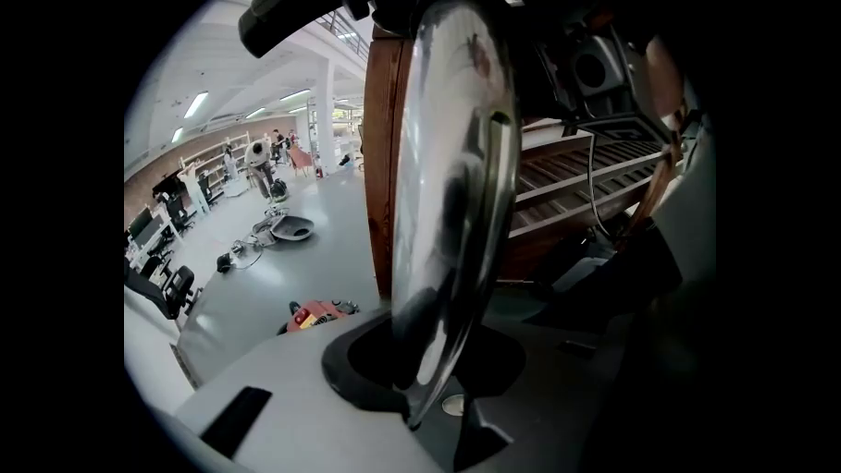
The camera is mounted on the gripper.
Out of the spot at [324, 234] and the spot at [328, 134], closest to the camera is the spot at [324, 234].
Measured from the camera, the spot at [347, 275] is 0.9m away.
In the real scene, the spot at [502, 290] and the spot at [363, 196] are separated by 2.1m, point to point.
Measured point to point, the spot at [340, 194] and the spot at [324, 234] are 1.0m apart.
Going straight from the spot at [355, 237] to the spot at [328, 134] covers 2.4m.
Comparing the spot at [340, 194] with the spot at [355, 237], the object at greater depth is the spot at [340, 194].
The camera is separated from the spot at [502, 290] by 1.0m.
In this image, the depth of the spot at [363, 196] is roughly 2.0m.
